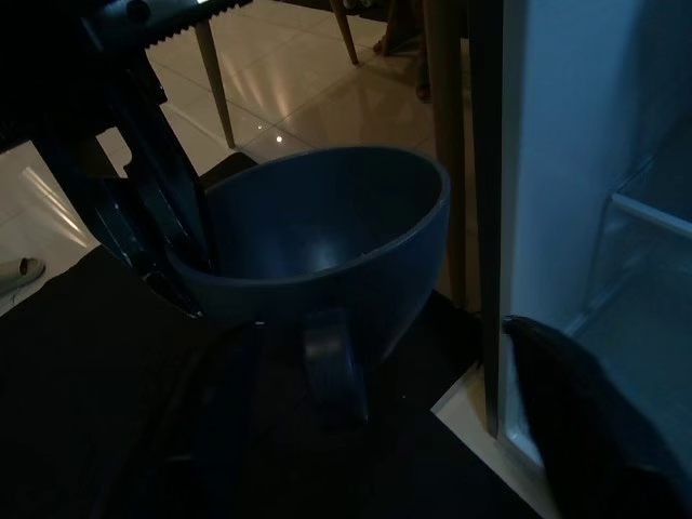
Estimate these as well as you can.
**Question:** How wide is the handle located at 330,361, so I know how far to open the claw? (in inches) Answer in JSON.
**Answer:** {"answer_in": 0.4}

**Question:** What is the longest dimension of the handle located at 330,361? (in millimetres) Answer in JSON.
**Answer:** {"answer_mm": 26}

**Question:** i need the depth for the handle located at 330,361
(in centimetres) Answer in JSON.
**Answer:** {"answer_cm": 9.4}

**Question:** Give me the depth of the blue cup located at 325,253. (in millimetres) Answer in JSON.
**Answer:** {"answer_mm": 192}

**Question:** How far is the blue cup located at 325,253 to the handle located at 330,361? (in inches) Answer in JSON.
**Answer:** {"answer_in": 4.0}

